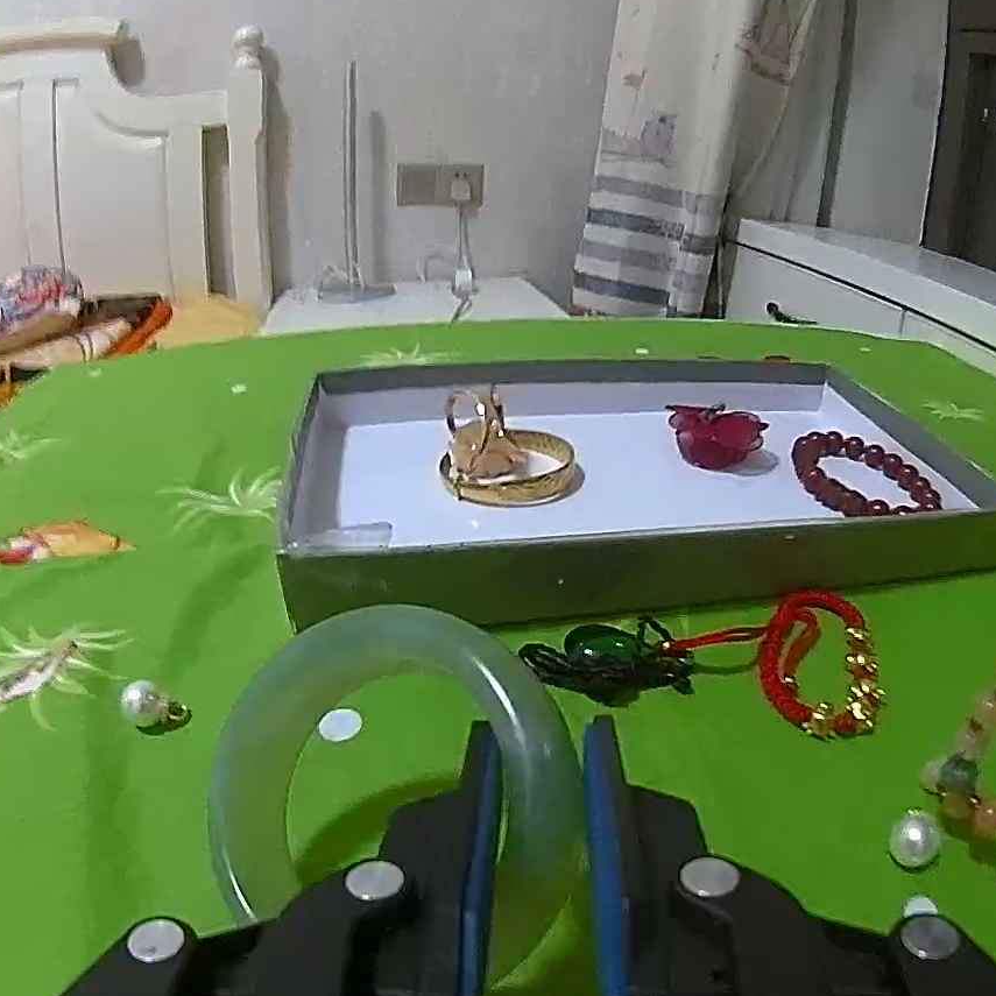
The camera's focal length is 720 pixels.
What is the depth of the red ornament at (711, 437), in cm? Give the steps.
Physical size ≈ 4.1 cm
Edge pixels: (675, 438), (762, 436)
Size in pixels = √((762 - 675)² + (438 - 436)²) = 87 px
Distance from the camera = focal length × physical size / size in pixels = 720 × 4.1 / 87 = 33.9 cm
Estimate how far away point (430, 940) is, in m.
0.073
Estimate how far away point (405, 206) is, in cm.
129.6
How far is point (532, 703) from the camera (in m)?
0.118
